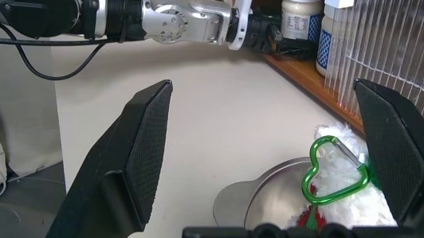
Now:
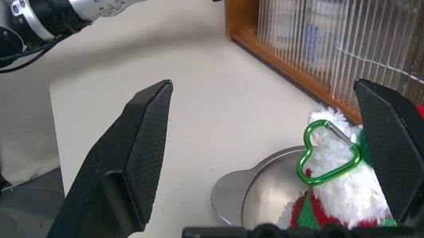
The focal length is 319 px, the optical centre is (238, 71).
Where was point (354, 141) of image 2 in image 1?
[362, 161]
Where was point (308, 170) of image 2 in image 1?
[313, 187]
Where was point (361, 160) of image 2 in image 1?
[369, 181]
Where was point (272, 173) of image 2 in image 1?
[277, 184]
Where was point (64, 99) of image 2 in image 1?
[68, 98]
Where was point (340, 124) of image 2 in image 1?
[348, 141]
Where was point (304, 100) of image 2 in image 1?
[310, 106]
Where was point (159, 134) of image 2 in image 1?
on the gripper
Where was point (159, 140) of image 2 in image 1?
on the gripper
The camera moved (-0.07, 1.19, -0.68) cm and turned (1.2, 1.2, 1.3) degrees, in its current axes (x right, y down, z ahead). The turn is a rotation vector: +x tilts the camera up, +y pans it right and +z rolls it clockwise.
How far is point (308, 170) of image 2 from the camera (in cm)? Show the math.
In image 1: (313, 187)
Lens distortion: small
Corrected for the turn = (313, 187) rotated by (-1.2, -1.2, -1.3) degrees = (309, 192)
Parallax in y = 192 - 170 = 22 px
Pixels from centre = 192 - 71 = 121 px
Depth = (focal length × move down - pixels from centre × move ahead) / parallax = (319 × 1.19 - 121 × (-0.68)) / 22 = (379.61 - (-82.28)) / 22 = 461.89 / 22 = 21.0 cm
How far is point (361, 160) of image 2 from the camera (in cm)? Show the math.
In image 1: (369, 181)
Lens distortion: small
Corrected for the turn = (369, 181) rotated by (-1.2, -1.2, -1.3) degrees = (365, 185)
Parallax in y = 185 - 160 = 25 px
Pixels from centre = 185 - 71 = 114 px
Depth = (focal length × move down - pixels from centre × move ahead) / parallax = (319 × 1.19 - 114 × (-0.68)) / 25 = (379.61 - (-77.52)) / 25 = 457.13 / 25 = 18.3 cm
